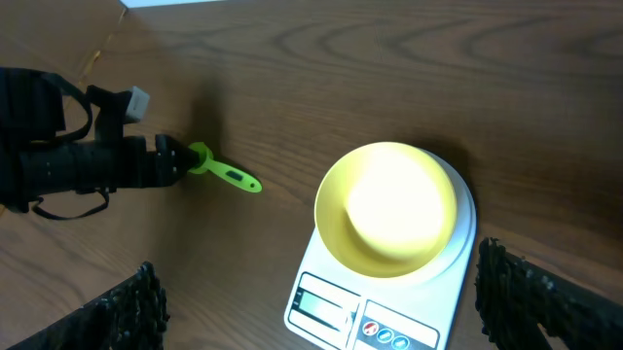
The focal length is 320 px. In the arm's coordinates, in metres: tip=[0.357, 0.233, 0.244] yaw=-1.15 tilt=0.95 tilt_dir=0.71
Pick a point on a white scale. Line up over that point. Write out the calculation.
White scale: pixel (355, 311)
Where the gripper would land: (403, 318)
Gap right in the picture: about -0.044 m
Gap up in the picture: about 0.007 m
Picture right, in the arm's axes = (cos(yaw), sin(yaw)) = (cos(-1.15), sin(-1.15)) = (0.408, -0.913)
Picture up, in the arm's axes = (-sin(yaw), cos(yaw)) = (0.913, 0.408)
Move = gap right * picture right + gap up * picture up = -0.044 * (0.408, -0.913) + 0.007 * (0.913, 0.408) = (-0.012, 0.043) m
Target = tip + move = (0.357, 0.233) + (-0.012, 0.043) = (0.345, 0.276) m
Length of the move = sqrt((-0.012)^2 + 0.043^2) = 0.045 m
Lined up before moving (within 0.02 m)? 0.045 >= 0.02, so no
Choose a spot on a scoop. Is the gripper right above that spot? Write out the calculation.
Scoop: pixel (224, 170)
Where the gripper would land: (403, 318)
Gap right in the picture: about -0.220 m
Gap up in the picture: about 0.189 m
Picture right, in the arm's axes = (cos(yaw), sin(yaw)) = (cos(-1.15), sin(-1.15)) = (0.408, -0.913)
Picture up, in the arm's axes = (-sin(yaw), cos(yaw)) = (0.913, 0.408)
Move = gap right * picture right + gap up * picture up = -0.220 * (0.408, -0.913) + 0.189 * (0.913, 0.408) = (0.083, 0.278) m
Target = tip + move = (0.357, 0.233) + (0.083, 0.278) = (0.440, 0.511) m
Length of the move = sqrt(0.083^2 + 0.278^2) = 0.290 m
Lined up (within 0.02 m)? 0.290 >= 0.02, so no
